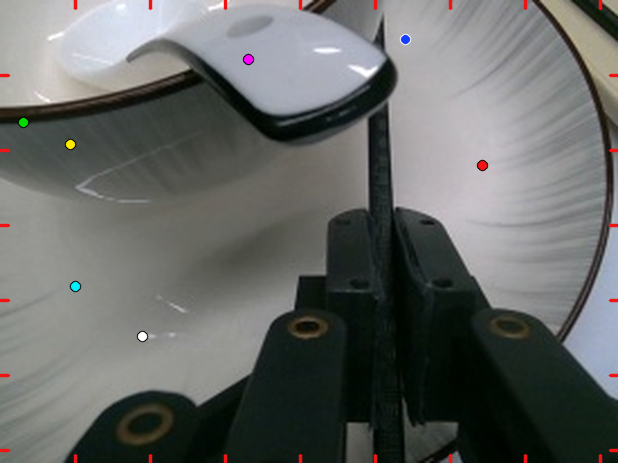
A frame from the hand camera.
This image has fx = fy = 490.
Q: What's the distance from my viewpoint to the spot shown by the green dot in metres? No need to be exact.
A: 0.07 m
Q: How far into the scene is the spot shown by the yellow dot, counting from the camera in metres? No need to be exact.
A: 0.08 m
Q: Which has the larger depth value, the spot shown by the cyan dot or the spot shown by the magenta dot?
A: the spot shown by the cyan dot
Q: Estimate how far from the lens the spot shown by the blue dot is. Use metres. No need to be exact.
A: 0.16 m
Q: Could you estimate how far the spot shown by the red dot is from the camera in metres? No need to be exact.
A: 0.14 m
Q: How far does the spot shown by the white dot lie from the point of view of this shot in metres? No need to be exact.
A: 0.13 m
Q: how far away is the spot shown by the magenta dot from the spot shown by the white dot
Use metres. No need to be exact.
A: 0.09 m
